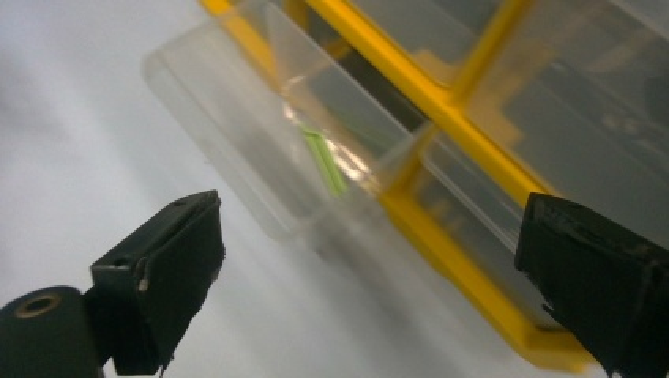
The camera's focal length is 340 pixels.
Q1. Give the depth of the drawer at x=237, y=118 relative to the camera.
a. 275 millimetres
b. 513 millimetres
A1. a

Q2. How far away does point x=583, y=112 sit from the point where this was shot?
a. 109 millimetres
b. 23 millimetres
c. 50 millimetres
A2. a

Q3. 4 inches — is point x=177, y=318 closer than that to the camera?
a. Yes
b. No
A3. a

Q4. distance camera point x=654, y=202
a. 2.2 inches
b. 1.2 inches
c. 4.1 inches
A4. c

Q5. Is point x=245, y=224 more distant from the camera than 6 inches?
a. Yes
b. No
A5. a

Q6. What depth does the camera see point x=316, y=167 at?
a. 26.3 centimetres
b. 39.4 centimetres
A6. a

